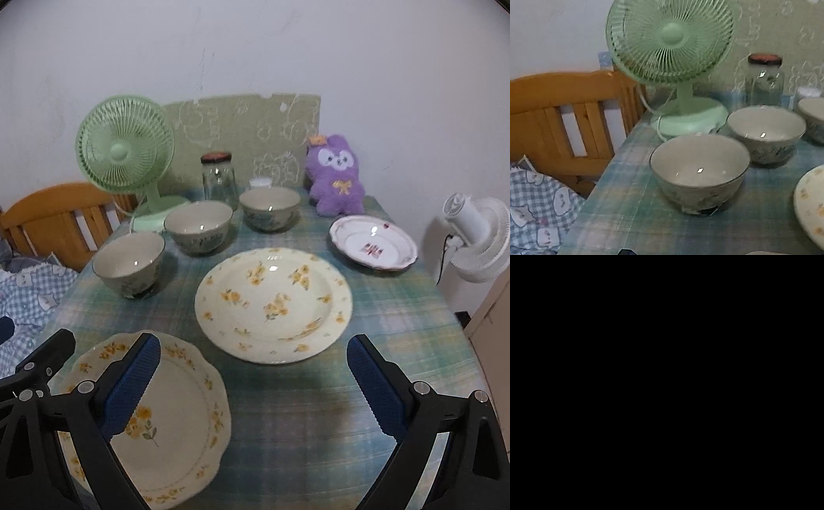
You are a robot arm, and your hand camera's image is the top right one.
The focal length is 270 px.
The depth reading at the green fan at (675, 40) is 0.406 m.
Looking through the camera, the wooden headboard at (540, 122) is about 0.828 m away.
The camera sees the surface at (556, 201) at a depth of 0.773 m.
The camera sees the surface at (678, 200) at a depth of 0.306 m.
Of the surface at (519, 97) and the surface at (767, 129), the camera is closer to the surface at (767, 129).
